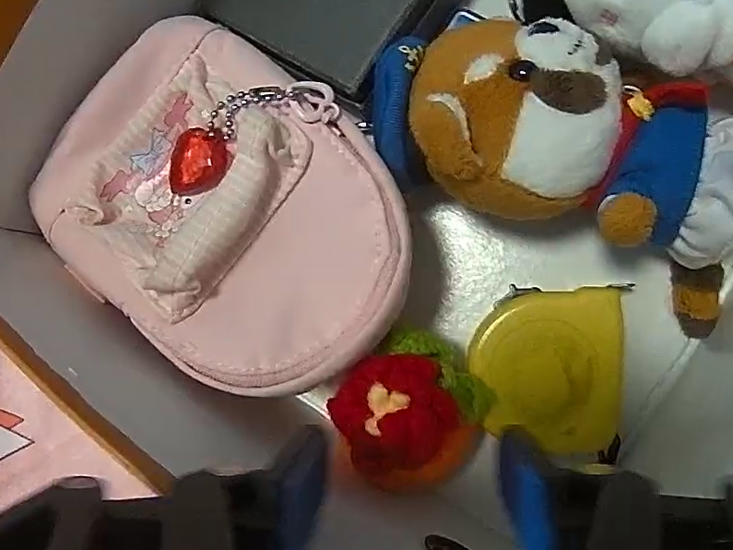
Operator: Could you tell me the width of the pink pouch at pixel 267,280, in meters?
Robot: 0.083 meters
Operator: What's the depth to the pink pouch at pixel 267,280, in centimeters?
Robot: 18.3 centimeters
